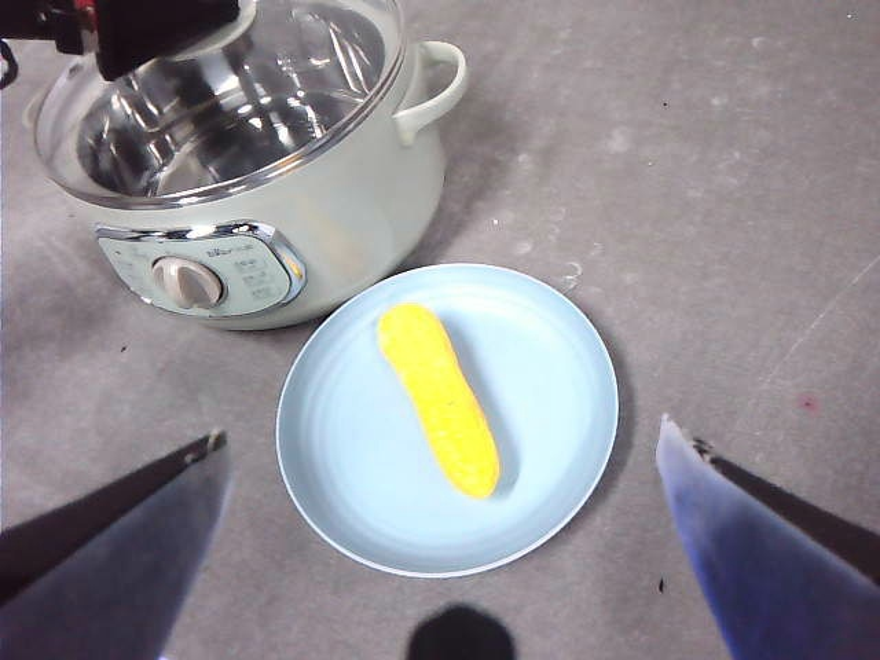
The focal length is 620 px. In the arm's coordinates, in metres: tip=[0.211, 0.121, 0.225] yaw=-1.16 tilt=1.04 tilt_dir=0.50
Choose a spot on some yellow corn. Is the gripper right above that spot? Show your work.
Yellow corn: pixel (414, 340)
Going straight down, the gripper lands at: (508, 650)
Offset right in the image: about -0.046 m
Offset up in the image: about 0.158 m
Image right, in the arm's axes = (cos(yaw), sin(yaw)) = (cos(-1.16), sin(-1.16)) = (0.399, -0.917)
Image up, in the arm's axes = (-sin(yaw), cos(yaw)) = (0.917, 0.399)
Move = offset right * image right + offset up * image up = -0.046 * (0.399, -0.917) + 0.158 * (0.917, 0.399) = (0.127, 0.105) m
Goal = tip + move = (0.211, 0.121) + (0.127, 0.105) = (0.338, 0.226) m
Distance to move = sqrt(0.127^2 + 0.105^2) = 0.165 m
Lined up (within 0.02 m)? 0.165 >= 0.02, so no
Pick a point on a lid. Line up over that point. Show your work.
Lid: pixel (206, 123)
Going straight down, the gripper lands at: (508, 650)
Offset right in the image: about -0.213 m
Offset up in the image: about 0.361 m
Image right, in the arm's axes = (cos(yaw), sin(yaw)) = (cos(-1.16), sin(-1.16)) = (0.399, -0.917)
Image up, in the arm's axes = (-sin(yaw), cos(yaw)) = (0.917, 0.399)
Move = offset right * image right + offset up * image up = -0.213 * (0.399, -0.917) + 0.361 * (0.917, 0.399) = (0.246, 0.339) m
Goal = tip + move = (0.211, 0.121) + (0.246, 0.339) = (0.457, 0.460) m
Distance to move = sqrt(0.246^2 + 0.339^2) = 0.419 m
Lined up before the move (within 0.02 m)? 0.419 >= 0.02, so no
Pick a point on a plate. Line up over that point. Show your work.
Plate: pixel (365, 480)
Going straight down, the gripper lands at: (508, 650)
Offset right in the image: about -0.078 m
Offset up in the image: about 0.089 m
Image right, in the arm's axes = (cos(yaw), sin(yaw)) = (cos(-1.16), sin(-1.16)) = (0.399, -0.917)
Image up, in the arm's axes = (-sin(yaw), cos(yaw)) = (0.917, 0.399)
Move = offset right * image right + offset up * image up = -0.078 * (0.399, -0.917) + 0.089 * (0.917, 0.399) = (0.050, 0.107) m
Goal = tip + move = (0.211, 0.121) + (0.050, 0.107) = (0.261, 0.228) m
Distance to move = sqrt(0.050^2 + 0.107^2) = 0.118 m
Lined up before the move (within 0.02 m)? 0.118 >= 0.02, so no
